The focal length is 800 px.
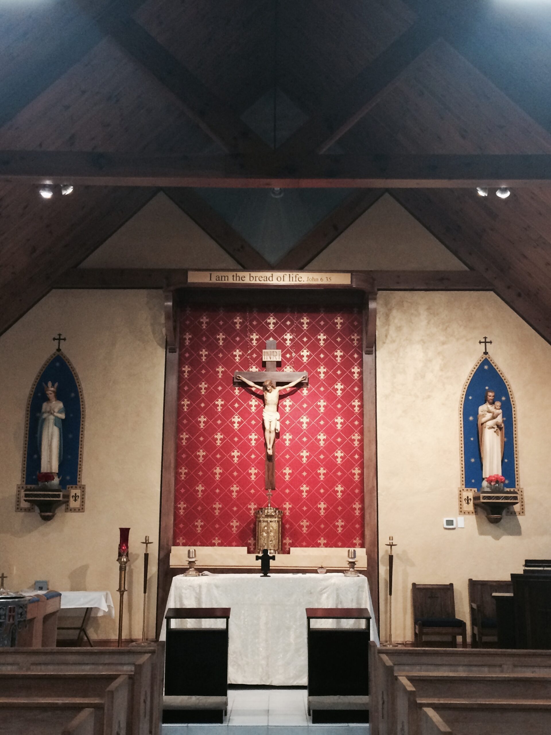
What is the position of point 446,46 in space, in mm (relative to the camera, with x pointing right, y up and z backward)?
(1379, 2585, -6492)

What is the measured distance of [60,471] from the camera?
26.9 feet

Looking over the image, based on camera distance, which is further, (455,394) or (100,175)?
(455,394)

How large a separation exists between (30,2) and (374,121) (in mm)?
3466

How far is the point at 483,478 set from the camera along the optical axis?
8.12 meters

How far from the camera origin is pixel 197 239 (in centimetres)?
856

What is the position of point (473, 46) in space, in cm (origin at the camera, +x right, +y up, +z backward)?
(154, 250, -629)

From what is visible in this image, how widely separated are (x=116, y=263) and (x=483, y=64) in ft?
13.7

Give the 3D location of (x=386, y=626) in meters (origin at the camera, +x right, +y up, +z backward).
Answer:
(1.08, -2.52, -7.85)

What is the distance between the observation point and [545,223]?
721 cm

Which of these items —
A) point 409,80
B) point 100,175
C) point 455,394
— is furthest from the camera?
point 455,394

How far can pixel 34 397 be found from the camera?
831 cm

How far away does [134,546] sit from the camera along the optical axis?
315 inches

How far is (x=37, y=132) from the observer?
6793mm

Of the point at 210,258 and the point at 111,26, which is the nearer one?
the point at 111,26

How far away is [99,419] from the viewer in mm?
8273

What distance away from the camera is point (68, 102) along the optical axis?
671cm

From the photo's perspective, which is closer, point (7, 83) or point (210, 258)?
point (7, 83)

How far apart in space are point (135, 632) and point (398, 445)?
3.19 m

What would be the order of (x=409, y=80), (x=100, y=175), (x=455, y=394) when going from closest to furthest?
(x=100, y=175) < (x=409, y=80) < (x=455, y=394)

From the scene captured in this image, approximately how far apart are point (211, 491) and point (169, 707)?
3105 mm

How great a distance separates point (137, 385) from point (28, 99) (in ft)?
10.0

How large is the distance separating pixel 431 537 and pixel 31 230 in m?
4.90
